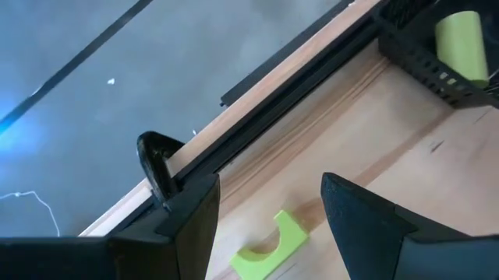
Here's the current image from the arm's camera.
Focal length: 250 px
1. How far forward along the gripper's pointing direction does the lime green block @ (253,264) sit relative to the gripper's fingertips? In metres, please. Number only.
0.054
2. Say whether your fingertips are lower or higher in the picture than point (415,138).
lower
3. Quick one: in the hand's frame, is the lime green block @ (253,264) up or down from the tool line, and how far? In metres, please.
0.100 down
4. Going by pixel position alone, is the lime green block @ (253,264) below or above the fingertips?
below
